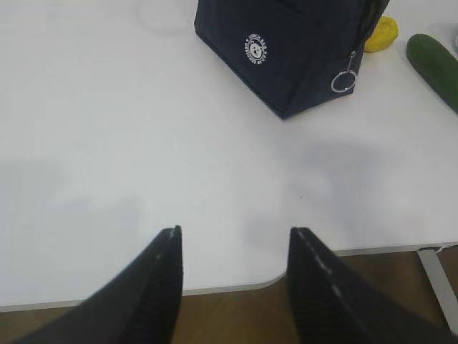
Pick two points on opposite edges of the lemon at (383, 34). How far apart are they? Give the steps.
Real size: about 5.1 cm
Edges: (373, 51), (393, 19)
Apparent size = sqrt((393 - 373)^2 + (51 - 19)^2) = 38 px
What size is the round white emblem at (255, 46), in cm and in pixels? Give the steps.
Real size: about 3.2 cm
Edges: (255, 34), (255, 64)
Apparent size = 64 - 34 = 30 px
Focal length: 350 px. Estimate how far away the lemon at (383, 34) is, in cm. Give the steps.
Depth = focal length * real size / apparent size = 350 * 5.1 / 38 = 47.0 cm
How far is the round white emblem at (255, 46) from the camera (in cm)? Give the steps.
Depth = focal length * real size / apparent size = 350 * 3.2 / 30 = 37.3 cm
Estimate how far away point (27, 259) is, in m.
0.299
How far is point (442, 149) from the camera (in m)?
0.405
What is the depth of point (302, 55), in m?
0.354
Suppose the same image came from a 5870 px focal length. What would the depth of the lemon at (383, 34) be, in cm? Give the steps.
Depth = focal length * real size / apparent size = 5870 * 5.1 / 38 = 787.8 cm
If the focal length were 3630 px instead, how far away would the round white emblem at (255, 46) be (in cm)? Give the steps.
Depth = focal length * real size / apparent size = 3630 * 3.2 / 30 = 387.2 cm
